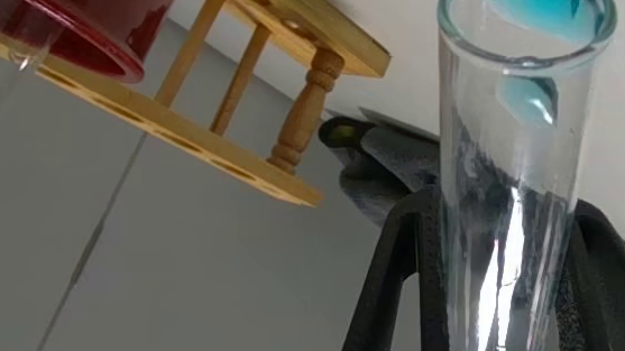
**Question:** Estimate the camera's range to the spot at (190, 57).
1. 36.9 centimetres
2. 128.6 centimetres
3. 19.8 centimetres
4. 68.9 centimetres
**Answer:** 1

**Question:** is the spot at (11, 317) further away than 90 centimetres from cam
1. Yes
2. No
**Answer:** 2

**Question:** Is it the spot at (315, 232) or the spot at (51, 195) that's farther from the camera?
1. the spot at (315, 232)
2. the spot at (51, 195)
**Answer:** 1

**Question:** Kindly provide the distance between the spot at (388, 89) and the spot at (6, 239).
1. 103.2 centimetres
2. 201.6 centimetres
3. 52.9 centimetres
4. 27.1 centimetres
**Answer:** 4

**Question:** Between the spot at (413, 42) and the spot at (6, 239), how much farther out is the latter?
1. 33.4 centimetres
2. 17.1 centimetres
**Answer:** 2

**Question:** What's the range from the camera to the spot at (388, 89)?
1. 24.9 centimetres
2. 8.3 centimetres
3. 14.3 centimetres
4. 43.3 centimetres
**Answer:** 4

